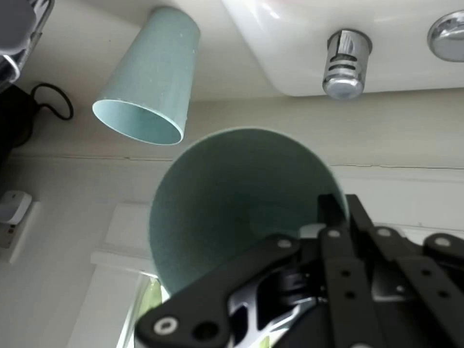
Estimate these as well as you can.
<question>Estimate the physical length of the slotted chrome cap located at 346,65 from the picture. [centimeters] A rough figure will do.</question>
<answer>7 centimeters</answer>
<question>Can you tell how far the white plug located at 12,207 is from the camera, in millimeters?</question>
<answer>645 millimeters</answer>
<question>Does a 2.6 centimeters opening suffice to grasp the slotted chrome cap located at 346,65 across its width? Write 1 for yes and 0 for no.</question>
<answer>0</answer>
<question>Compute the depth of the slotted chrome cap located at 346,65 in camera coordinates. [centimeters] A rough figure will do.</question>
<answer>34 centimeters</answer>
